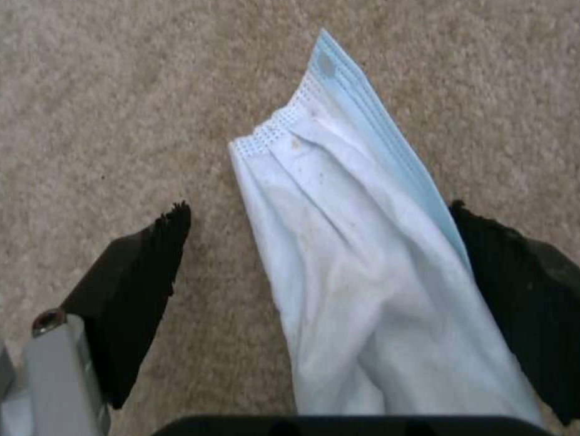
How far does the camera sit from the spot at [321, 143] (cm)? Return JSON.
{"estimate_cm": 12.6}
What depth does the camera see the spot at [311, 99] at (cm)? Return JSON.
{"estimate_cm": 13.6}
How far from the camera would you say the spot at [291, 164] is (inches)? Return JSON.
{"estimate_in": 5.0}
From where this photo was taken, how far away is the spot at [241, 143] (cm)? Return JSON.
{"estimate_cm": 13.3}
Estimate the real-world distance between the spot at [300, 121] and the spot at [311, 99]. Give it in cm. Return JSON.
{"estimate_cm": 1.0}
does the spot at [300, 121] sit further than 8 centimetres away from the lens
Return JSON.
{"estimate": true}
